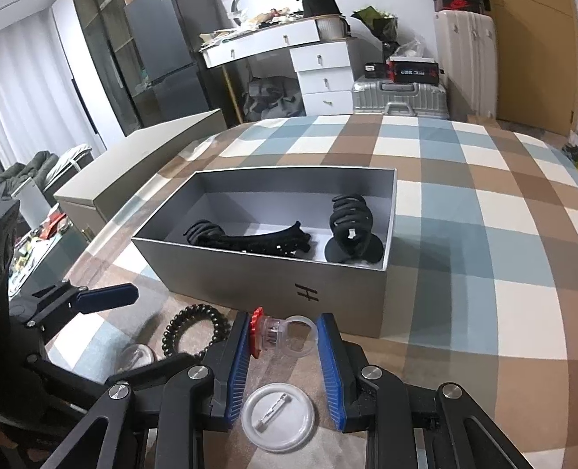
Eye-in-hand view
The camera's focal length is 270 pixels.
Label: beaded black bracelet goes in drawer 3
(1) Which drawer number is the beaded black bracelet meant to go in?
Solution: The label says it goes in drawer 3.
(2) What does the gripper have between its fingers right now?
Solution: It has a small clear plastic object with a red, ridged end between its blue-padded fingers.
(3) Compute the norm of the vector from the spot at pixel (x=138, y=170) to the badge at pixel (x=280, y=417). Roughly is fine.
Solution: Roughly 45 centimeters in a straight line.
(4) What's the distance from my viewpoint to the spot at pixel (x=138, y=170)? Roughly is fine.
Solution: Looks like 42 centimeters.
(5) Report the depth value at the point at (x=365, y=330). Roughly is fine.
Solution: Estimated at 15 centimeters.
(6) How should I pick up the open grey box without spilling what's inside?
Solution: Keep it level and support both ends.
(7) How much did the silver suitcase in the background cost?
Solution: The photo can't tell me what the suitcase cost.
